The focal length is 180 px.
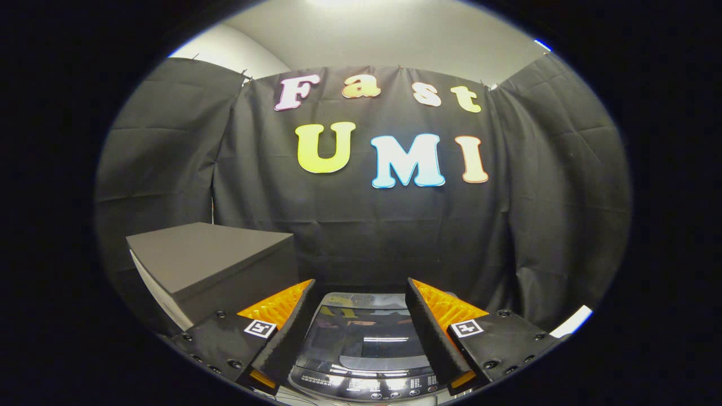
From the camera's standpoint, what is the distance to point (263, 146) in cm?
82.3

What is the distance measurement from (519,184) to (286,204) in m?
1.20

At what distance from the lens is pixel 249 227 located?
0.82m

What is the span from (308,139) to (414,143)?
0.55m

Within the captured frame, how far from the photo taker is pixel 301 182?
882 mm

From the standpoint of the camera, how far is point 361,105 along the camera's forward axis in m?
0.88

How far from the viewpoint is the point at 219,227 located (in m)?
0.38

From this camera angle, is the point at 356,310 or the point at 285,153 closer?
the point at 356,310

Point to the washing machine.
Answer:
(363, 350)

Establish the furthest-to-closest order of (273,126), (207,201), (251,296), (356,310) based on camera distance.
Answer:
(273,126), (207,201), (356,310), (251,296)

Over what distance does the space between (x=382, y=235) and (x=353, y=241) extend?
0.14m

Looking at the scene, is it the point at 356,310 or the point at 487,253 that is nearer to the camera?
the point at 356,310

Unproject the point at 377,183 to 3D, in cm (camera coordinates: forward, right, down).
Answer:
(86.6, 5.6, -14.9)

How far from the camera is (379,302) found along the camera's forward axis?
39.1 cm

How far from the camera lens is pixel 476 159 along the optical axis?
2.682 ft

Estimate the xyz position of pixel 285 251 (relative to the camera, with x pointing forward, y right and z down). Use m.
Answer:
(0.349, -0.165, 0.097)

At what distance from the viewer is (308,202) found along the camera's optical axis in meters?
0.88

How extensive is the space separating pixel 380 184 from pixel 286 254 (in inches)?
24.30
